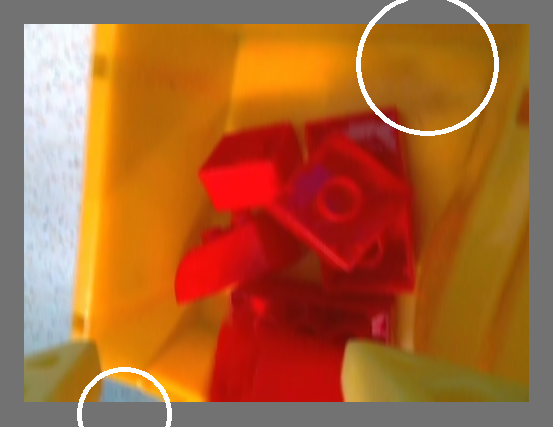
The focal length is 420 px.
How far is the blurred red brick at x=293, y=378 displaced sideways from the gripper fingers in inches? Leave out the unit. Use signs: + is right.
0.9
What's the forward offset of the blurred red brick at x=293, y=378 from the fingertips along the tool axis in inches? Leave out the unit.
0.8
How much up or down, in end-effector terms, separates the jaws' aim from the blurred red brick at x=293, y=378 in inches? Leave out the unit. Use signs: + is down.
1.2
